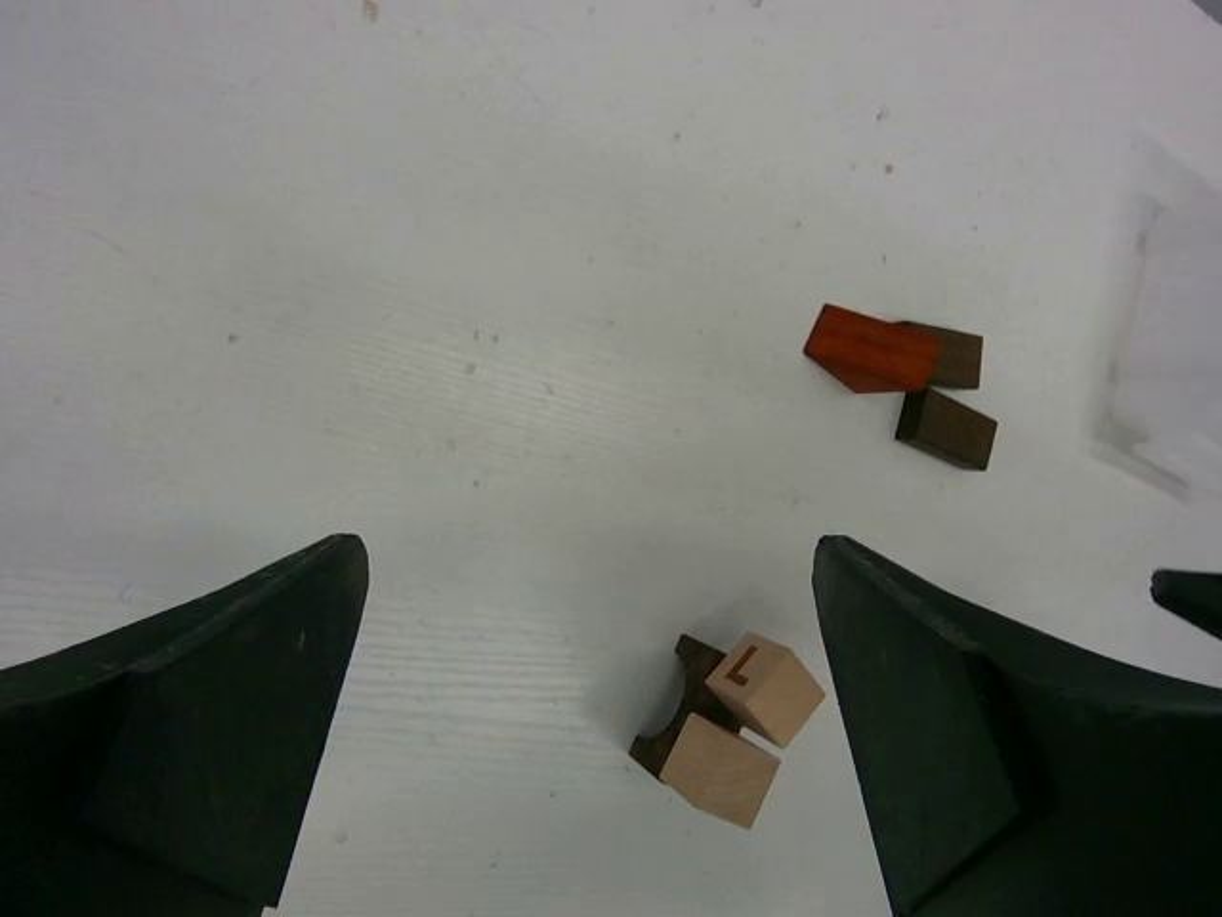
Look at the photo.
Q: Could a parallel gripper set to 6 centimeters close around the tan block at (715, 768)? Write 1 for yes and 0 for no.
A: 1
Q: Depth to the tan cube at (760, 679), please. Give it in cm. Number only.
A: 29.9
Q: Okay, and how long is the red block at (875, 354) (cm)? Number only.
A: 6.1
